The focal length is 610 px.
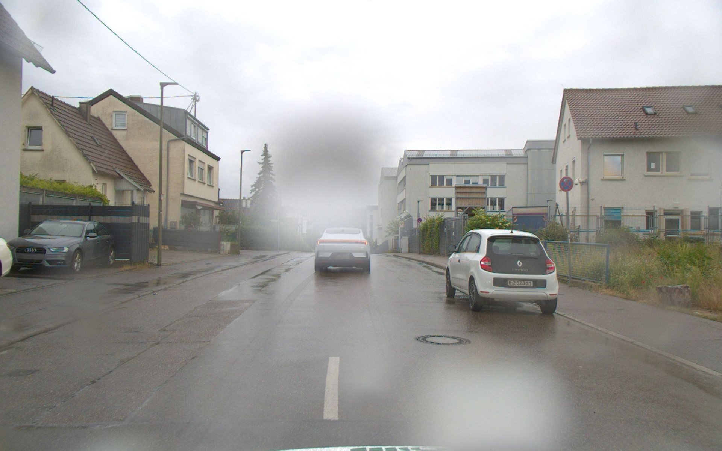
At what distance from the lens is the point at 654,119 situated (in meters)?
37.7

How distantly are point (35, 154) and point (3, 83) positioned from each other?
13217mm

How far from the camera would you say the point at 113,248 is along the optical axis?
19.4 m

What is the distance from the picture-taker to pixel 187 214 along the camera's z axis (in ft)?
125

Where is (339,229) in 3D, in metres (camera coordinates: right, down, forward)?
(-0.94, 0.26, 21.02)

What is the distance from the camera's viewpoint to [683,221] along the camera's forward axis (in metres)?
36.3

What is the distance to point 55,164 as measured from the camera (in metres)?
29.9

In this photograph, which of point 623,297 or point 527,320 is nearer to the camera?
point 527,320

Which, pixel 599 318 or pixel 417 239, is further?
pixel 417 239

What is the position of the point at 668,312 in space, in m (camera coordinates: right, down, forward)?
(5.59, 1.61, 11.29)

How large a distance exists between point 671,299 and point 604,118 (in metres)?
28.5

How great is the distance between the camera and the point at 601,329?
9855 mm

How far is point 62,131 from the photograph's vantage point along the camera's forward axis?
96.8 ft

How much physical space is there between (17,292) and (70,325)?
397 cm

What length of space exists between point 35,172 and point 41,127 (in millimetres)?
2153

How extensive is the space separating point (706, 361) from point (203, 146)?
41130mm

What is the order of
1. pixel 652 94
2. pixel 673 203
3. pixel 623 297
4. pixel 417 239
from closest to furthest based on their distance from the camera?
1. pixel 623 297
2. pixel 673 203
3. pixel 652 94
4. pixel 417 239

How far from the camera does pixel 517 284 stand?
37.6ft

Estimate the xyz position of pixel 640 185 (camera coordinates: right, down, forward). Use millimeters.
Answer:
(16482, -2068, 36514)

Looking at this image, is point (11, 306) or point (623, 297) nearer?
point (11, 306)

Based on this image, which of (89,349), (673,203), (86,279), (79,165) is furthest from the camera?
(673,203)

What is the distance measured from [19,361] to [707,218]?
3771 cm

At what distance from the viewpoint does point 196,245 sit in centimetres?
3568
